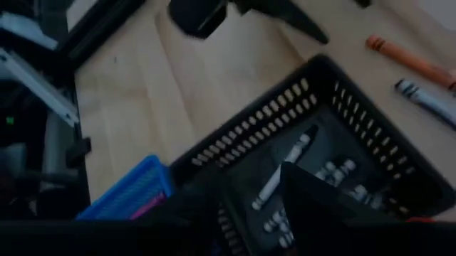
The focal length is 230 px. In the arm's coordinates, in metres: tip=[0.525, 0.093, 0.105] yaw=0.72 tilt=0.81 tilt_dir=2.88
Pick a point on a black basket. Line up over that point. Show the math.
Black basket: at (317, 91)
Spot straight below the gripper: (304, 180)
Offset right in the picture ≈ 0.020 m
Offset up in the picture ≈ 0.067 m
Picture right, in the arm's axes = (cos(yaw), sin(yaw)) = (cos(0.72), sin(0.72)) = (0.752, 0.659)
Picture up, in the arm's axes = (-sin(yaw), cos(yaw)) = (-0.659, 0.752)
Move = offset right × picture right + offset up × picture up = 0.020 × (0.752, 0.659) + 0.067 × (-0.659, 0.752) = (-0.029, 0.064) m
Target = tip + move = (0.525, 0.093) + (-0.029, 0.064) = (0.496, 0.157) m
Distance to move = √((-0.029)² + 0.064²) = 0.070 m
Lined up to begin with (within 0.02 m)? 0.070 ≥ 0.02, so no
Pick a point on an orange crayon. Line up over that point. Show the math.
Orange crayon: at (432, 72)
Spot straight below the gripper: (304, 180)
Offset right in the picture ≈ 0.097 m
Offset up in the picture ≈ 0.073 m
Picture right, in the arm's axes = (cos(yaw), sin(yaw)) = (cos(0.72), sin(0.72)) = (0.752, 0.659)
Picture up, in the arm's axes = (-sin(yaw), cos(yaw)) = (-0.659, 0.752)
Move = offset right × picture right + offset up × picture up = 0.097 × (0.752, 0.659) + 0.073 × (-0.659, 0.752) = (0.025, 0.119) m
Target = tip + move = (0.525, 0.093) + (0.025, 0.119) = (0.550, 0.212) m
Distance to move = √(0.025² + 0.119²) = 0.122 m
Lined up to begin with (within 0.02 m)? 0.122 ≥ 0.02, so no
